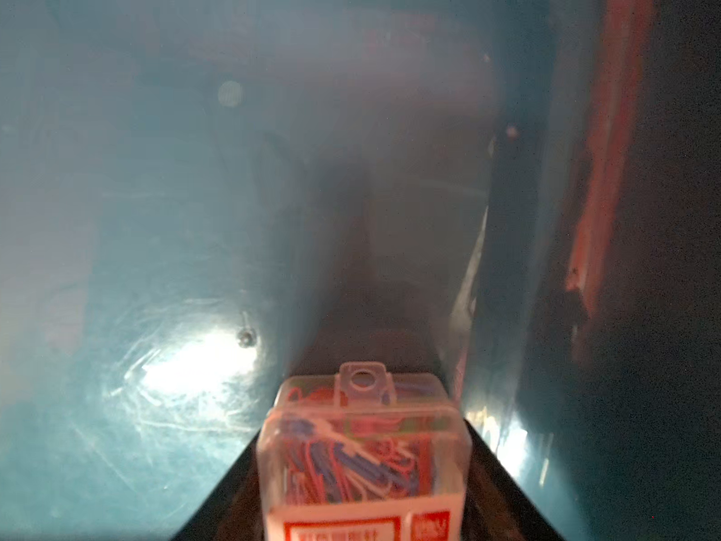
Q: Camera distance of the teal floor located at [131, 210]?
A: It's about 8.2 cm away.
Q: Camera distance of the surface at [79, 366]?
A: It's about 9.1 cm away.
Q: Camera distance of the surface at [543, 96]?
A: It's about 7.5 cm away.
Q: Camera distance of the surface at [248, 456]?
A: It's about 7.8 cm away.
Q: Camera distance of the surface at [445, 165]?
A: It's about 8.0 cm away.
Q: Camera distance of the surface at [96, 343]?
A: It's about 9.0 cm away.
